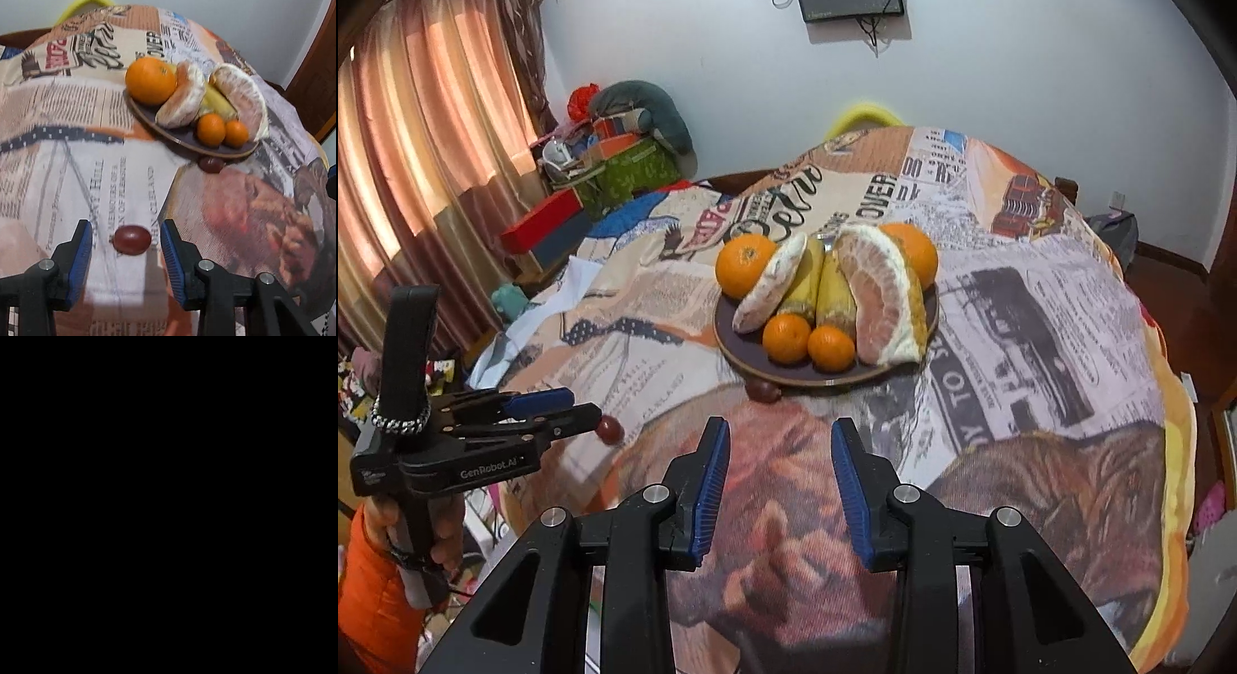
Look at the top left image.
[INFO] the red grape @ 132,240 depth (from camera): 5.3 in
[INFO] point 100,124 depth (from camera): 8.1 in
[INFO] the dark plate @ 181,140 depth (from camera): 8.9 in
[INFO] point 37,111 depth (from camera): 7.5 in
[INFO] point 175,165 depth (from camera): 8.3 in
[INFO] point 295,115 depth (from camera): 17.4 in
